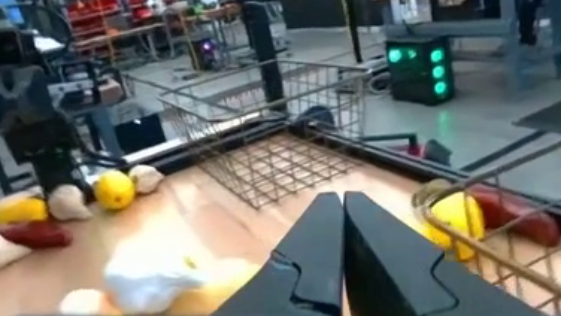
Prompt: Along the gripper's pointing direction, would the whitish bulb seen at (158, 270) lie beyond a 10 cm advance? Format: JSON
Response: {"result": true}

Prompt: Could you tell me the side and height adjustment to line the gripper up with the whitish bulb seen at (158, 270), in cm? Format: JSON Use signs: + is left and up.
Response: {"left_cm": 10.1, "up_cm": -15.1}

